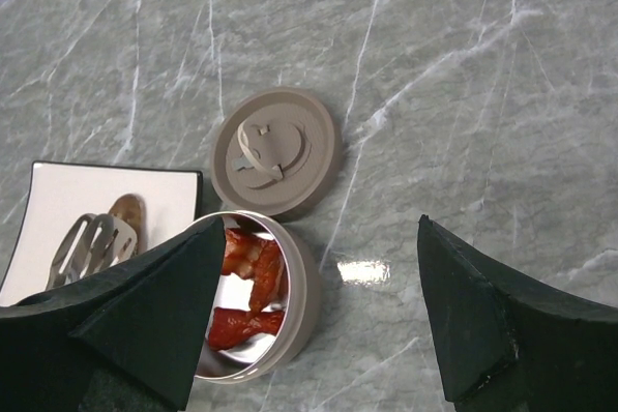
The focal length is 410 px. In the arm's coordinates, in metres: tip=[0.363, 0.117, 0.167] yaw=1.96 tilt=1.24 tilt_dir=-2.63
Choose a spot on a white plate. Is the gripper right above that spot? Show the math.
White plate: pixel (66, 190)
Where the gripper would land: (404, 275)
Gap right in the picture ≈ -0.326 m
Gap up in the picture ≈ 0.088 m
Picture right, in the arm's axes = (cos(yaw), sin(yaw)) = (cos(1.96), sin(1.96)) = (-0.379, 0.925)
Picture up, in the arm's axes = (-sin(yaw), cos(yaw)) = (-0.925, -0.379)
Move = gap right × picture right + gap up × picture up = -0.326 × (-0.379, 0.925) + 0.088 × (-0.925, -0.379) = (0.042, -0.335) m
Target = tip + move = (0.363, 0.117) + (0.042, -0.335) = (0.405, -0.218) m
Distance to move = √(0.042² + (-0.335)²) = 0.338 m
Lined up (within 0.02 m)? 0.338 ≥ 0.02, so no
